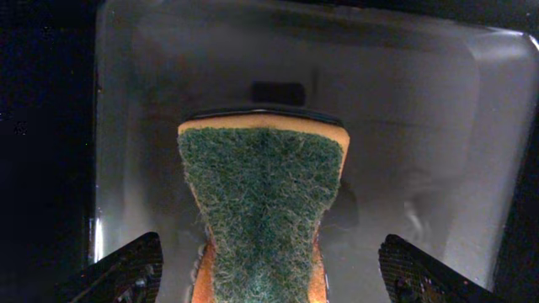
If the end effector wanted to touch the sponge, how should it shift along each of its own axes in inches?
left: 0.1 inches, up: 1.3 inches, forward: 0.1 inches
